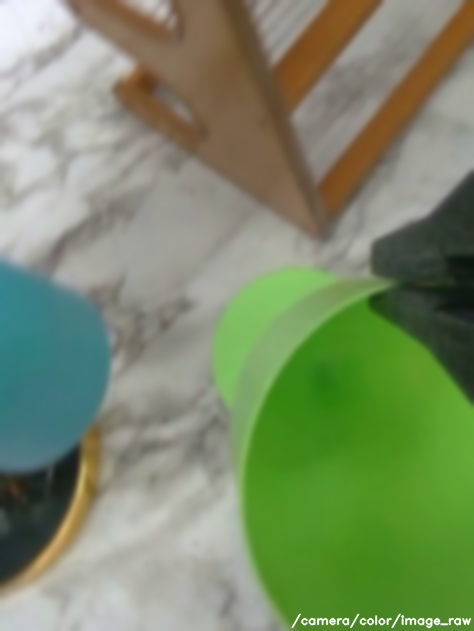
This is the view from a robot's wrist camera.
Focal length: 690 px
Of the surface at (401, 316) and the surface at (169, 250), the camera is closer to the surface at (401, 316).
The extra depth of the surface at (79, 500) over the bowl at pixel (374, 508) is 25.3 centimeters.
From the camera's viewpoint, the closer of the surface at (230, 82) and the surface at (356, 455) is the surface at (356, 455).
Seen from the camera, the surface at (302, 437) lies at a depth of 18.3 centimeters.
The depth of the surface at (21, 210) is 51.3 centimeters.
